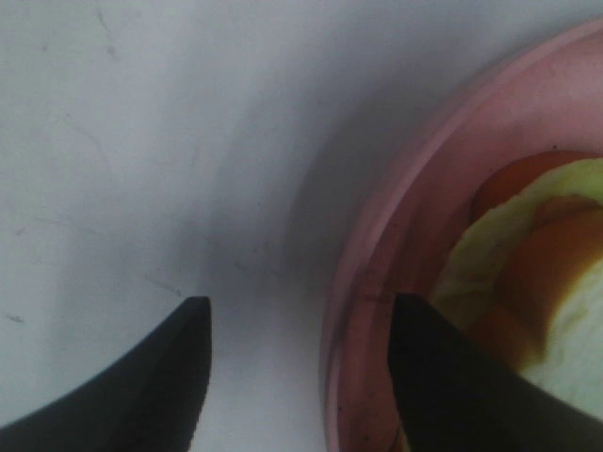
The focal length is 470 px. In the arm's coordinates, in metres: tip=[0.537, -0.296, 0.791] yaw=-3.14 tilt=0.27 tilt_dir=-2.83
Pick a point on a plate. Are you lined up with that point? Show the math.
Plate: at (377, 265)
Where the gripper would land: (273, 276)
Gap right in the picture ≈ 0.024 m
Gap up in the picture ≈ 0.011 m
Picture right, in the arm's axes = (cos(yaw), sin(yaw)) = (cos(-3.14), sin(-3.14)) = (-1.000, -0.002)
Picture up, in the arm's axes = (-sin(yaw), cos(yaw)) = (0.002, -1.000)
Move = gap right * picture right + gap up * picture up = 0.024 * (-1.000, -0.002) + 0.011 * (0.002, -1.000) = (-0.024, -0.011) m
New position = tip + move = (0.537, -0.296) + (-0.024, -0.011) = (0.513, -0.307) m
Length of the move = sqrt((-0.024)^2 + (-0.011)^2) = 0.026 m
Lined up (within 0.02 m)? 0.026 >= 0.02, so no
